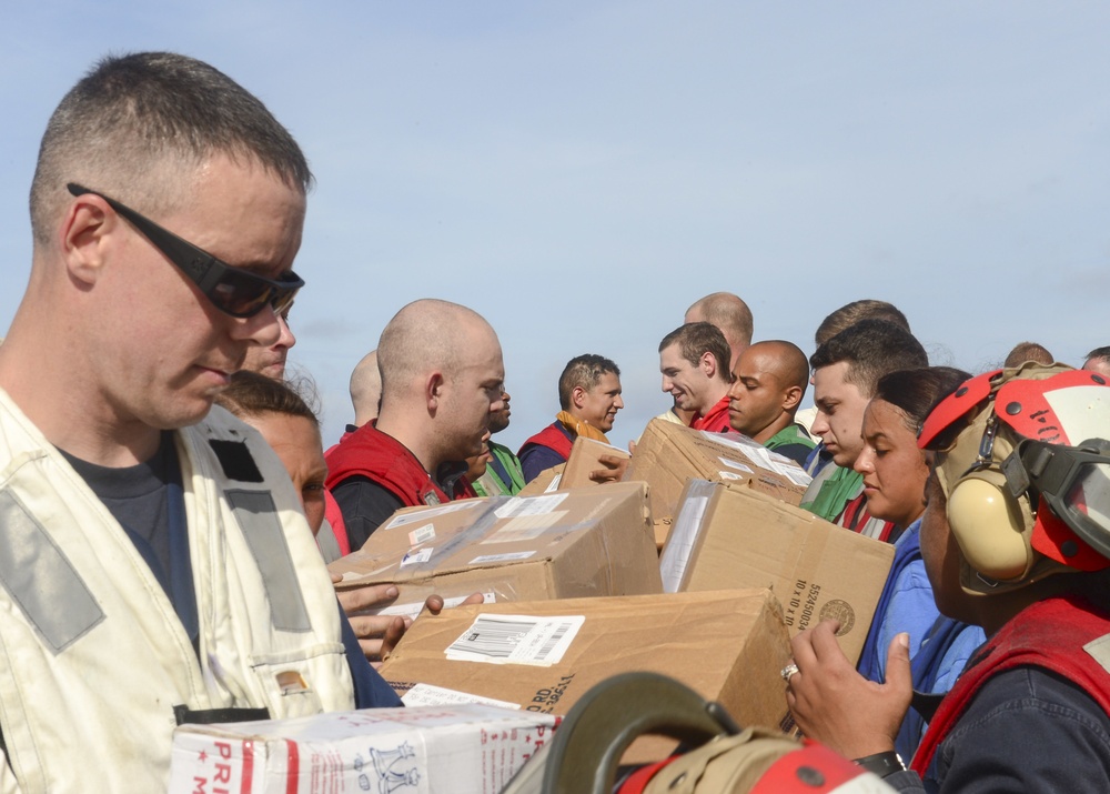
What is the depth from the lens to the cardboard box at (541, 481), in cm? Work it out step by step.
Edges: (518, 494), (565, 463)
Real size across the line of sight ≈ 26.7 cm
Apparent size = √((565 − 518)² + (494 − 463)²) = 56 px
Focal length ≈ 1110 px
Depth = focal length × real size ÷ apparent size = 1110 × 26.7 ÷ 56 = 529.2 cm
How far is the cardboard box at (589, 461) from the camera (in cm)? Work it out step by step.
Edges: (559, 490), (628, 453)
Real size across the line of sight ≈ 33.4 cm
Apparent size = √((628 − 559)² + (490 − 453)²) = 78 px
Depth = focal length × real size ÷ apparent size = 1110 × 33.4 ÷ 78 = 475.3 cm
